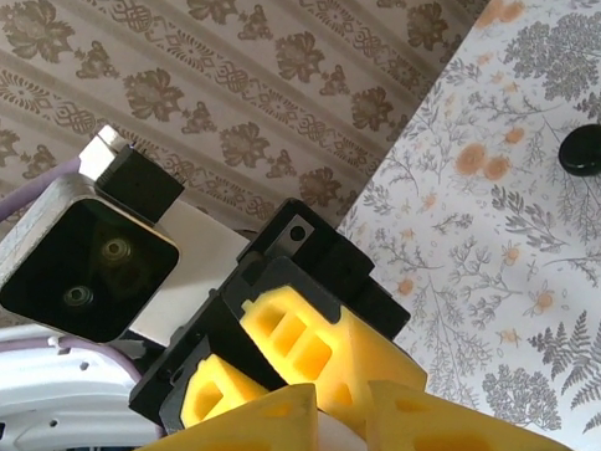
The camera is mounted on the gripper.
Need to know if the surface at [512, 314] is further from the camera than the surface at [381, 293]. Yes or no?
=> Yes.
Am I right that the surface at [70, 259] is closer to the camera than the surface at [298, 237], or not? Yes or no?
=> Yes.
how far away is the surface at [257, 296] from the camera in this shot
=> 156 mm.
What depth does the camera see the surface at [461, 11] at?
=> 695 mm.
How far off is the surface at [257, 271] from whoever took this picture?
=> 165 mm.
